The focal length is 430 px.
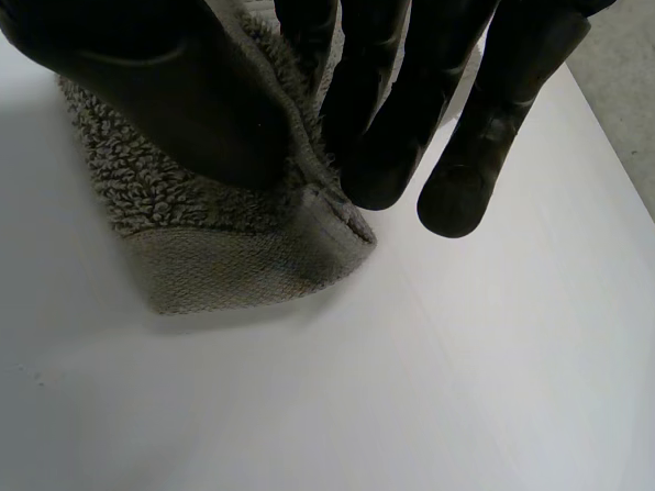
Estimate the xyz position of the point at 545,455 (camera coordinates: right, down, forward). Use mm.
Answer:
(102, 98, 205)

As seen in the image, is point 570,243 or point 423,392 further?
point 570,243

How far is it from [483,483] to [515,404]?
0.145 ft

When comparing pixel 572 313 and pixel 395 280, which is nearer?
pixel 395 280

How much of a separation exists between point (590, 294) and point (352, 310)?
0.767 feet

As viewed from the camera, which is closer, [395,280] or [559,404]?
[395,280]

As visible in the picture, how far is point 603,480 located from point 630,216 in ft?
1.179

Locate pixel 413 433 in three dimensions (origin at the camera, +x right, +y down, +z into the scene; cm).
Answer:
(3.1, 6.7, 15.5)

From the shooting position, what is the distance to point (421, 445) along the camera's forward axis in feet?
0.512

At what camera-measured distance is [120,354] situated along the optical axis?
0.104m

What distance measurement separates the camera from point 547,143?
1.252ft

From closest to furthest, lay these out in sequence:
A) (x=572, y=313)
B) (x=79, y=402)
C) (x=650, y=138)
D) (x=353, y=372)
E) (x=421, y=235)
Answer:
(x=79, y=402)
(x=353, y=372)
(x=421, y=235)
(x=572, y=313)
(x=650, y=138)

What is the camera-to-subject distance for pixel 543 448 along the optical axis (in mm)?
206

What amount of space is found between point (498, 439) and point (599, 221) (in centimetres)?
29.4

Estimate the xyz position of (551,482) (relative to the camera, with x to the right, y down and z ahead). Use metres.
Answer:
(0.102, 0.108, 0.201)

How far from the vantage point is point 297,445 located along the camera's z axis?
12.4 cm

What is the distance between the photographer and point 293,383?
130mm

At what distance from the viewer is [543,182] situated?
334 millimetres

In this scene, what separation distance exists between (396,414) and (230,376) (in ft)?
0.214

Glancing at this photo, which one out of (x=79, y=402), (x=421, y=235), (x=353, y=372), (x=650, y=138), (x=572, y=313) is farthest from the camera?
(x=650, y=138)

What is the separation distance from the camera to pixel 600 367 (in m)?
0.278

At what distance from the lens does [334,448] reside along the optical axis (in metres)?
0.132

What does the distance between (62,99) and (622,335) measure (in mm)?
375
